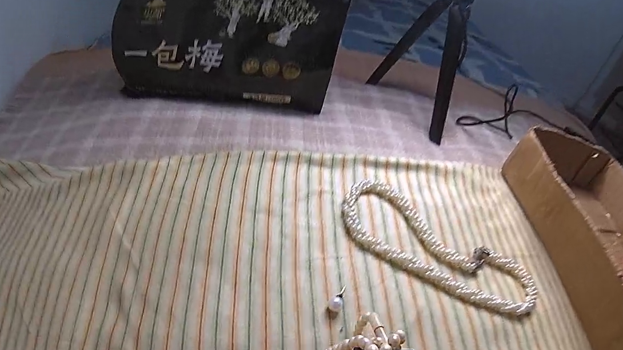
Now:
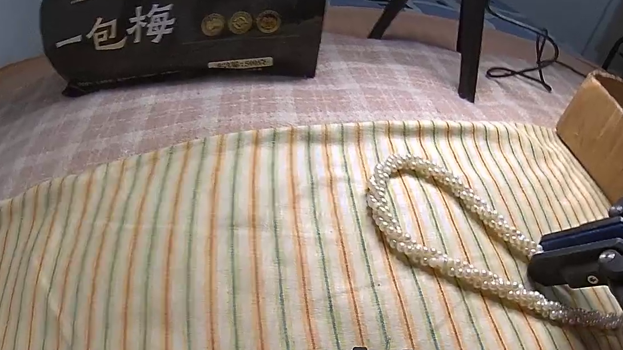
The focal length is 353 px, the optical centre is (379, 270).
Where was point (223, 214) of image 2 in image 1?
[249, 204]
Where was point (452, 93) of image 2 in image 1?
[422, 137]
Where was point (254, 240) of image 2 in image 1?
[268, 223]
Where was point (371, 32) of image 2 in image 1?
[369, 79]
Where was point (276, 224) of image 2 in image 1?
[283, 214]
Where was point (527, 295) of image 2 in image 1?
[439, 278]
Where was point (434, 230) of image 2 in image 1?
[383, 230]
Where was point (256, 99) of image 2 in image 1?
[276, 127]
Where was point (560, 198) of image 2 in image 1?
[487, 220]
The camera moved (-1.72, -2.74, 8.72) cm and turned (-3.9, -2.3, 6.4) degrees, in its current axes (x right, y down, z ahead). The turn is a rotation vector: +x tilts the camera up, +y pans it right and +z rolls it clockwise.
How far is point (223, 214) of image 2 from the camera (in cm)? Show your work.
Match in image 1: (249, 204)
Lens distortion: too large to triangulate
Depth ≈ 14.5 cm
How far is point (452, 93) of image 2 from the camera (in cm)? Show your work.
Match in image 1: (422, 137)
Lens distortion: too large to triangulate
Depth ≈ 25.5 cm
